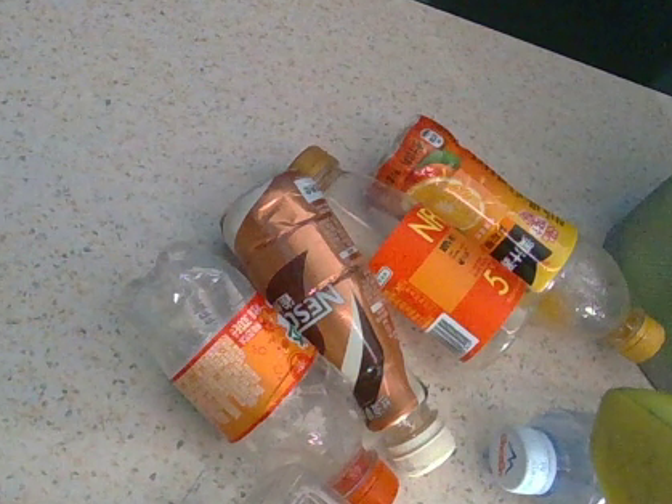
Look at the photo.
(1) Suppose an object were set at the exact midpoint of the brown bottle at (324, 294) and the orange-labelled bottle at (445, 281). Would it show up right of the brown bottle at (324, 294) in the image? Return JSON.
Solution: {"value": "yes"}
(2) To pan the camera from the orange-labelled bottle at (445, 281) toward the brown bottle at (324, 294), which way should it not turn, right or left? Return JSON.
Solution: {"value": "right"}
